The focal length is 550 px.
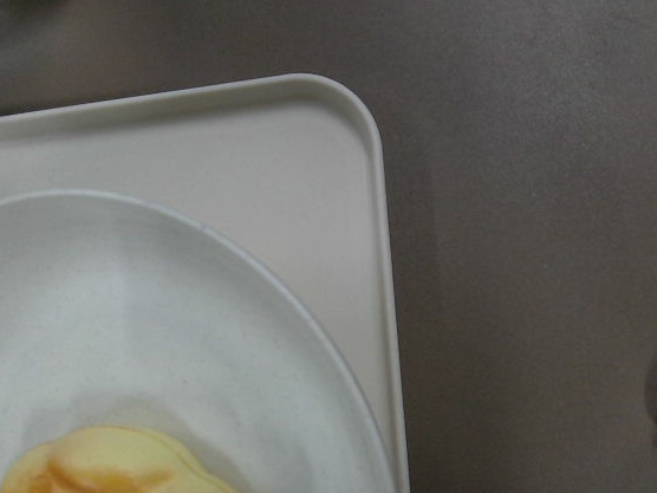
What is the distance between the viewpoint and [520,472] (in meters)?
0.203

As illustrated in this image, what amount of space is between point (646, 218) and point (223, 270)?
155mm

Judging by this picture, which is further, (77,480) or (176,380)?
(176,380)

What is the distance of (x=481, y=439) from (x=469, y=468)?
0.012 meters

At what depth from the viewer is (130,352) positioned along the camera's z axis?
0.196 meters

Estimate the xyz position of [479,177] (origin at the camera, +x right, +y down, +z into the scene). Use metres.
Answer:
(0.060, -0.027, 0.214)

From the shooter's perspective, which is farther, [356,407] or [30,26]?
[30,26]

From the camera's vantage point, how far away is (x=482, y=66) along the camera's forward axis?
217mm

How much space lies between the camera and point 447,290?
0.214m

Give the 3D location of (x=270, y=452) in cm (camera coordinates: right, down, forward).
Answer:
(-1.9, 6.9, 18.3)

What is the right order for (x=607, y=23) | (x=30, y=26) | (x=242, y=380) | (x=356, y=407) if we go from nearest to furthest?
(x=356, y=407), (x=242, y=380), (x=607, y=23), (x=30, y=26)

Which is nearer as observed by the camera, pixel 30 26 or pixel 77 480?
pixel 77 480

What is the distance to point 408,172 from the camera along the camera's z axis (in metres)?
0.221

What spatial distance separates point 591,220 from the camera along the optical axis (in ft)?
0.669

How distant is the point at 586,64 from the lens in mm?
208

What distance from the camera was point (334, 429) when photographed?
0.556 ft

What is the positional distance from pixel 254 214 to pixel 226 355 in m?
0.069

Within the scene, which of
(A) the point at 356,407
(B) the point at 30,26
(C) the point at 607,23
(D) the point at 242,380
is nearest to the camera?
(A) the point at 356,407

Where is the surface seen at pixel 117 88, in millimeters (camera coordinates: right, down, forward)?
(-96, -72, 252)

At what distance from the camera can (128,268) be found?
188 millimetres

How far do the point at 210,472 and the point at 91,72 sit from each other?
185mm

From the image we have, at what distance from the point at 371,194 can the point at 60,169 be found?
0.473 feet

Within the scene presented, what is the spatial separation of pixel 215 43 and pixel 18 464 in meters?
0.179
